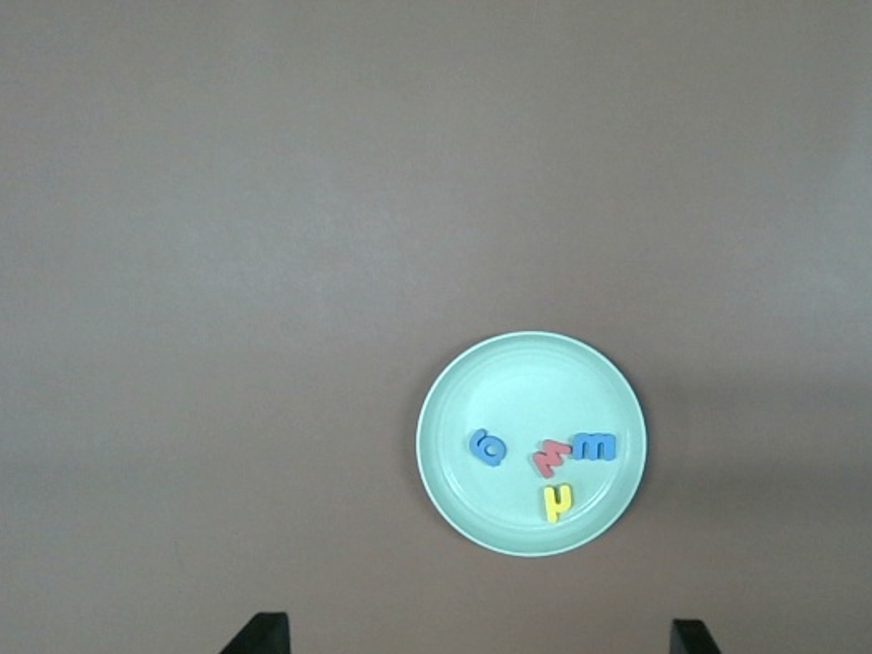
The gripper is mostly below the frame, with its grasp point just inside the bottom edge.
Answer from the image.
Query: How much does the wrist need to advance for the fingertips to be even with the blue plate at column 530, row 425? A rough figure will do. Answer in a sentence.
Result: The axial distance from the jaws to the blue plate at column 530, row 425 is 42cm.
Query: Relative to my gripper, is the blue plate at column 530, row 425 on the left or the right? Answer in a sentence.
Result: In the photo, the blue plate at column 530, row 425 is found to the right of the gripper.
